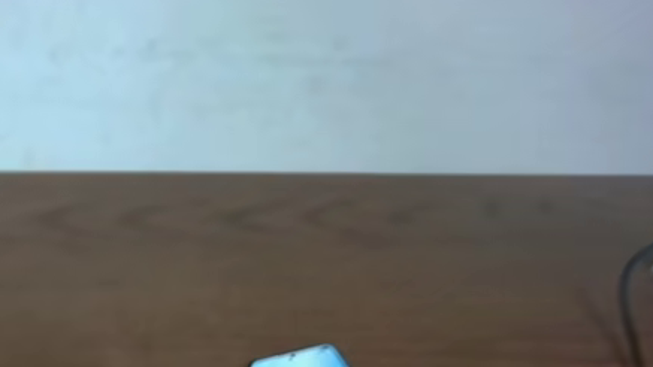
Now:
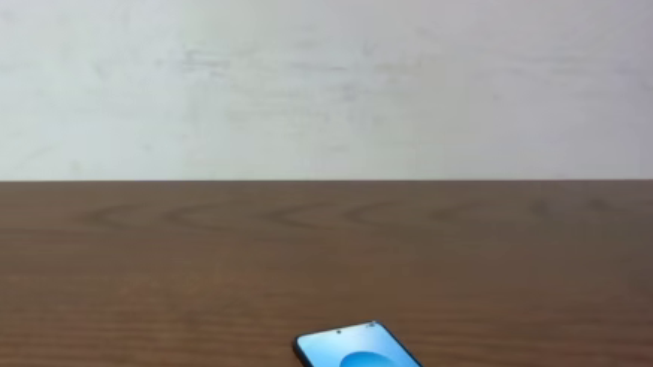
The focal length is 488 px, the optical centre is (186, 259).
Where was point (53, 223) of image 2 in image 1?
[4, 224]
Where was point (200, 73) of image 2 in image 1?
[161, 64]
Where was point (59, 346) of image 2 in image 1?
out of view
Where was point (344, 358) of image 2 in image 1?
out of view
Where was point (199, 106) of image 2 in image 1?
[159, 98]
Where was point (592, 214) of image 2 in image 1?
[541, 216]
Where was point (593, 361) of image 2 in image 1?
out of view
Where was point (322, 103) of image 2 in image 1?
[286, 98]
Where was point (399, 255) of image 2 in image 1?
[355, 265]
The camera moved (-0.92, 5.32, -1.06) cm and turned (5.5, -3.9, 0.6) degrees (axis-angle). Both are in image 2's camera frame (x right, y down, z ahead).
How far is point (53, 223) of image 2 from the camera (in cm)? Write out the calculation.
Same point in image 1: (4, 224)
Lens distortion: small
Corrected for the turn = (4, 224) rotated by (-5.5, 3.9, -0.6) degrees = (41, 273)
Parallax in y = 273 - 223 = 50 px
Pixels from centre = 273 - 259 = 14 px
Depth = (focal length * move down - pixels from centre * move ahead) / parallax = (488 * 5.32 - 14 * (-1.06)) / 50 = (2596.16 - (-14.84)) / 50 = 2611 / 50 = 52.2 cm
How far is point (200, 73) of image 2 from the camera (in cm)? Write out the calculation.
Same point in image 1: (161, 64)
Lens distortion: small
Corrected for the turn = (161, 64) rotated by (-5.5, 3.9, -0.6) degrees = (193, 117)
Parallax in y = 117 - 73 = 44 px
Pixels from centre = 117 - 259 = -142 px
Depth = (focal length * move down - pixels from centre * move ahead) / parallax = (488 * 5.32 - (-142) * (-1.06)) / 44 = (2596.16 - 150.52) / 44 = 2445.64 / 44 = 55.6 cm
